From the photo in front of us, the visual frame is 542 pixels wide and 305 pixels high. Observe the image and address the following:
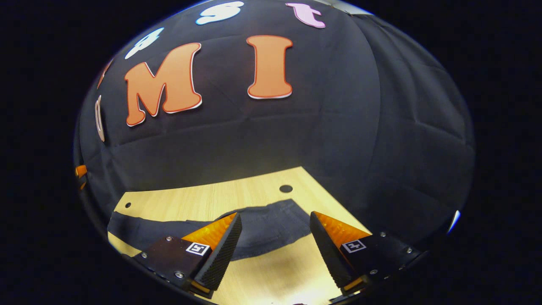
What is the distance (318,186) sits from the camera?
1.596 feet

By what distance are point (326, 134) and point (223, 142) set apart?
0.392 metres

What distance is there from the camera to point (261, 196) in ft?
1.471

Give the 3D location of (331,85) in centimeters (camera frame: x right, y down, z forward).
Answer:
(22.2, -30.0, 40.8)

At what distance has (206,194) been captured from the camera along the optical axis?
46.2 centimetres

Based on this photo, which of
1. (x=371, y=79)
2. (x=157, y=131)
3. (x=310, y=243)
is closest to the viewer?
(x=310, y=243)

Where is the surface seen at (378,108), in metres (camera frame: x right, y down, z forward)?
(0.459, -0.233, 0.413)

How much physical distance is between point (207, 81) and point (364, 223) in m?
0.976

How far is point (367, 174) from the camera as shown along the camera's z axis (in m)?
0.508

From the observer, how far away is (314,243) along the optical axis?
248mm

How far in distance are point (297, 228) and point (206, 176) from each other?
36.6 centimetres

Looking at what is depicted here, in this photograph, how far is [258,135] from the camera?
0.433 meters

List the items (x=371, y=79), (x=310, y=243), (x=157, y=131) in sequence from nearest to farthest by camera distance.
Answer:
1. (x=310, y=243)
2. (x=157, y=131)
3. (x=371, y=79)

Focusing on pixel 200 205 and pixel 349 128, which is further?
pixel 349 128

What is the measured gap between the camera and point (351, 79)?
410 mm

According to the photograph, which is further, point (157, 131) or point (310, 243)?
point (157, 131)

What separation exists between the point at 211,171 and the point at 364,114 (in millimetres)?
679

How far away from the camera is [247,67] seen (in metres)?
0.309

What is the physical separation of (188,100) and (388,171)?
0.793 metres

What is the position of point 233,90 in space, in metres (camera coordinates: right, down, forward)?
(-0.111, -0.211, 0.334)

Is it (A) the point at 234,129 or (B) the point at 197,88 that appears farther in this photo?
(A) the point at 234,129

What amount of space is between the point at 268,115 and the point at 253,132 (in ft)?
0.261

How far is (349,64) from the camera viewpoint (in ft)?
1.237
